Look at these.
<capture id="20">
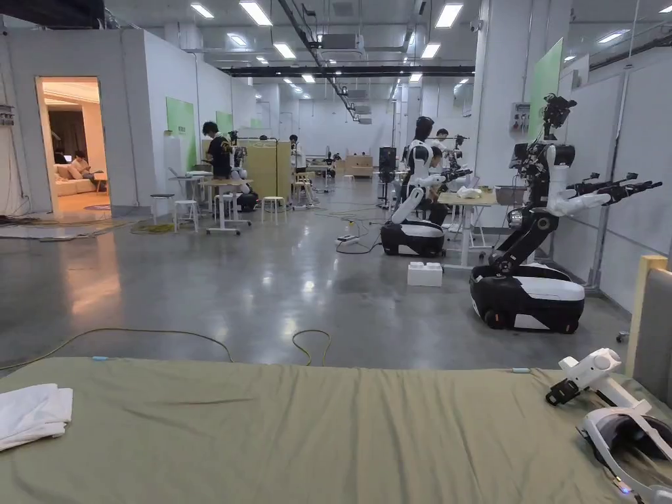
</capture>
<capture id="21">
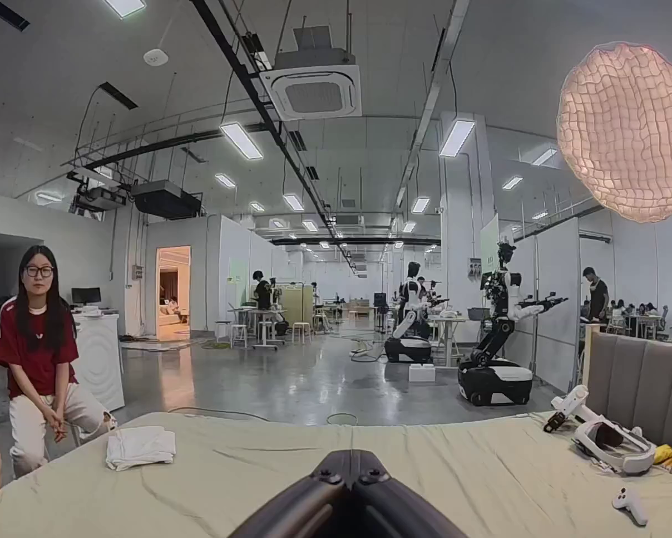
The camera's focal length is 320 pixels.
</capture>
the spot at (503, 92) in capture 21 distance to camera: 16.4 ft
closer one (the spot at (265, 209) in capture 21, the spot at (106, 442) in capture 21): The spot at (106, 442) in capture 21
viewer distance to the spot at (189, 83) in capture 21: 15.8 ft
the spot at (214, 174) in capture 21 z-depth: 24.2 ft
